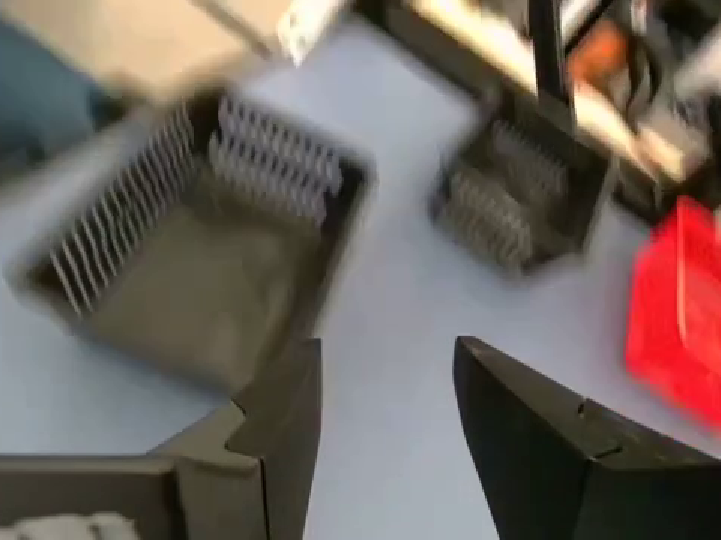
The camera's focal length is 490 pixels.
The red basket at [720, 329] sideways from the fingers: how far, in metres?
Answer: 0.300 right
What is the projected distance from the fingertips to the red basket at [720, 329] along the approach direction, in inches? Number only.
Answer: 10.2
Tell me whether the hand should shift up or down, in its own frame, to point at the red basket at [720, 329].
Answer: down
